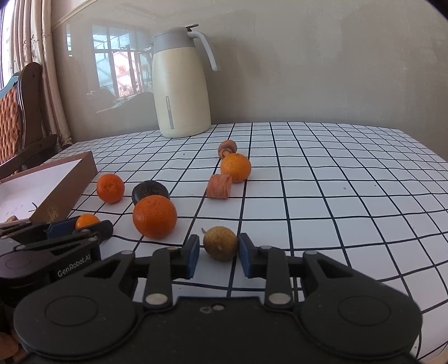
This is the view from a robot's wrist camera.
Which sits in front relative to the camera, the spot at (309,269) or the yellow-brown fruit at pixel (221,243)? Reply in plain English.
Weighing the spot at (309,269) against the yellow-brown fruit at pixel (221,243) for camera distance, the nearer is the spot at (309,269).
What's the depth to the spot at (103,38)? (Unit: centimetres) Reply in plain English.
Seen from the camera, the spot at (103,38) lies at a depth of 48.4 cm.
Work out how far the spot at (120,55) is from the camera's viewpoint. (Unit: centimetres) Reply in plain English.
The depth of the spot at (120,55) is 51.4 cm.
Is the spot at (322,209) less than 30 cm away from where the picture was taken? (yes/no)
yes
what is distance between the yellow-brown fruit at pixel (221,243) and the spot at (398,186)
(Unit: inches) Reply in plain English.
The actual distance between the yellow-brown fruit at pixel (221,243) and the spot at (398,186) is close to 10.5 in.
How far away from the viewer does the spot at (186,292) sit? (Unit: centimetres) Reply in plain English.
The estimated depth of the spot at (186,292) from the camera is 13.9 cm.
